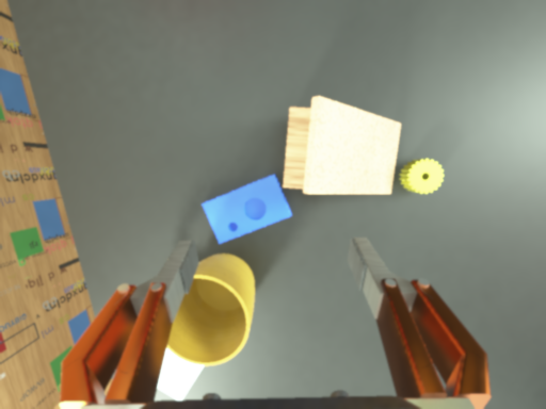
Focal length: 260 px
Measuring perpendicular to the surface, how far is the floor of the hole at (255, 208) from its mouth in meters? 0.006
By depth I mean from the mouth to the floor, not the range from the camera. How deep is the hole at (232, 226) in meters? 0.006
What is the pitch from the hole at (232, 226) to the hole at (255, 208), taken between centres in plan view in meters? 0.027
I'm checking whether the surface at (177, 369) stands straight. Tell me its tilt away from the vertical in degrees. 90
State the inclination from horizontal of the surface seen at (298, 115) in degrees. 0
